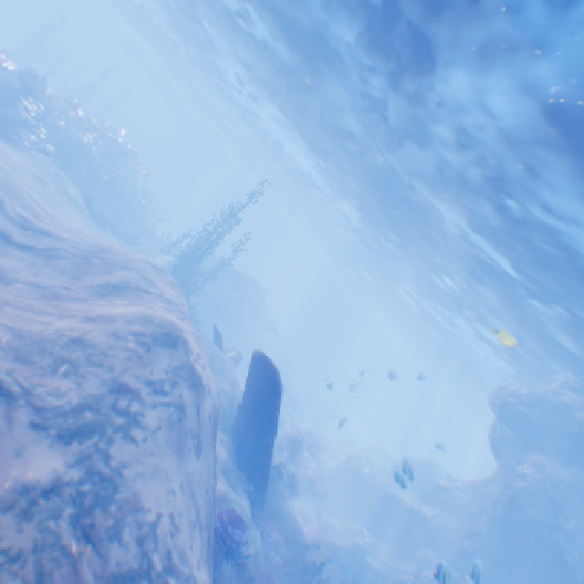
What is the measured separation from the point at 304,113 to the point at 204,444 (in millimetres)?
20108

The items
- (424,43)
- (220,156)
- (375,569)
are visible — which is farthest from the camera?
(220,156)

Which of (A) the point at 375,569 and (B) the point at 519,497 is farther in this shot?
(A) the point at 375,569

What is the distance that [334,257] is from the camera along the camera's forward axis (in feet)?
191

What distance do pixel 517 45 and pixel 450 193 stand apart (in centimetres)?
892

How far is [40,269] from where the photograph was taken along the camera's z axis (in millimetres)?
12024

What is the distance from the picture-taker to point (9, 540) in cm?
504

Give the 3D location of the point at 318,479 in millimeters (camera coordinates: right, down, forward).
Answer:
(1208, 9995, 29172)

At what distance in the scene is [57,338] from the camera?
8.23 metres

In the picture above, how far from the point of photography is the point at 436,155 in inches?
689

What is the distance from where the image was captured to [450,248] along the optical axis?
79.4ft

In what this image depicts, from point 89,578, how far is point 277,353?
41378 millimetres

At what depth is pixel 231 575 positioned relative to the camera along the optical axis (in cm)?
1201

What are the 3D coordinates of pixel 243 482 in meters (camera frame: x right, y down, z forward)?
(-1.55, 5.49, 15.44)

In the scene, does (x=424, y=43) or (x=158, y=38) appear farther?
(x=158, y=38)

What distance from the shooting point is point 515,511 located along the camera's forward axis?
2093cm

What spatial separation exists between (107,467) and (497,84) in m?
11.8

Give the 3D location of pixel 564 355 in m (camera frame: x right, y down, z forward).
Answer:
(11.70, 2.49, 23.68)

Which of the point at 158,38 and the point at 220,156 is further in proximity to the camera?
the point at 220,156

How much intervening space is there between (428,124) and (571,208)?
487 centimetres

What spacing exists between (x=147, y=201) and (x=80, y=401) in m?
32.5

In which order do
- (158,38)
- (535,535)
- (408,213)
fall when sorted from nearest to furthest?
(535,535) → (408,213) → (158,38)

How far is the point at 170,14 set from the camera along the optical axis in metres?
30.8
